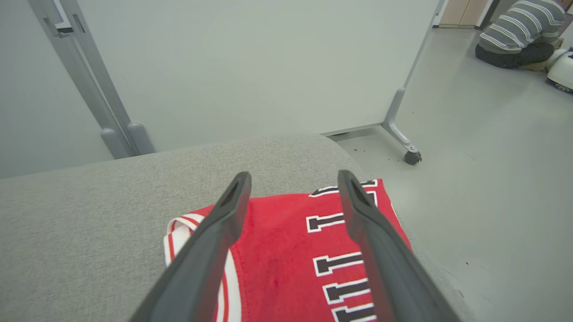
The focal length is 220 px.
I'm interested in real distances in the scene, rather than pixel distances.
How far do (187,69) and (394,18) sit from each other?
1.847 ft

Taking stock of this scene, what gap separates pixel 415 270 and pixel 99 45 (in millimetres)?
602

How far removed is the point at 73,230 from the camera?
22.8 cm

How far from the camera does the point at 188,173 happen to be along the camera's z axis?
0.303 meters

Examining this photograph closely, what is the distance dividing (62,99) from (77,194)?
34.7cm

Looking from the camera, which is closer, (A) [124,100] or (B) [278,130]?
(A) [124,100]

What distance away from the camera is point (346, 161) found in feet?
1.172

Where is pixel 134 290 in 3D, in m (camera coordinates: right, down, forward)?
(-0.138, 0.118, 0.195)

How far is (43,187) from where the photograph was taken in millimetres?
267

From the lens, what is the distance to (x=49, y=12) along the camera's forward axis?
0.350 metres

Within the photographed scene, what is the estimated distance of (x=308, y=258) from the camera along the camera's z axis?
16.9cm

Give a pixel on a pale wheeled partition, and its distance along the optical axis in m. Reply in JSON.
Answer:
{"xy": [268, 67], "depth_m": 0.575}

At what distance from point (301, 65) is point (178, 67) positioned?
311 millimetres

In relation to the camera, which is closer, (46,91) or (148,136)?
(46,91)

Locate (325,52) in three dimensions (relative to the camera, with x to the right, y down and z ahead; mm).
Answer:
(111, -299, 597)

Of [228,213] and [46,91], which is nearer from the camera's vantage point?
[228,213]

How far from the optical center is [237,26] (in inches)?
19.01

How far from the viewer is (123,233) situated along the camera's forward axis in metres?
0.232
